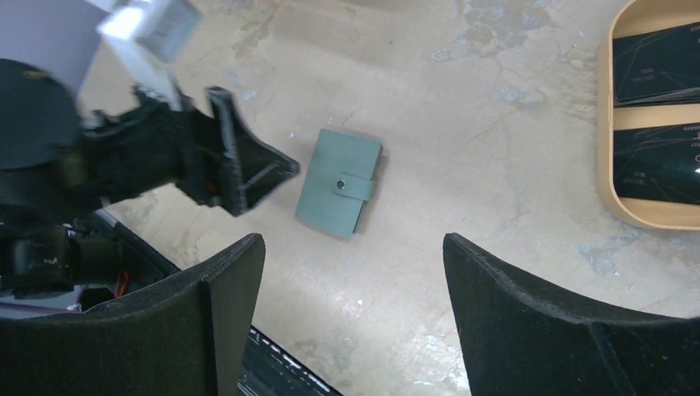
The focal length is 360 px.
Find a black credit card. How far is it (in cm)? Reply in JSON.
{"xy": [657, 152], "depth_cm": 29.7}
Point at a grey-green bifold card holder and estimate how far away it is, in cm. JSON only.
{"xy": [338, 183], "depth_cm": 38.7}
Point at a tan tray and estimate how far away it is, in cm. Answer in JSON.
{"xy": [637, 21], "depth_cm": 29.7}
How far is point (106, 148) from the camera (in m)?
0.232
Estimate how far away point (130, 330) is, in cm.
6.2
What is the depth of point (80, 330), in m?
0.051
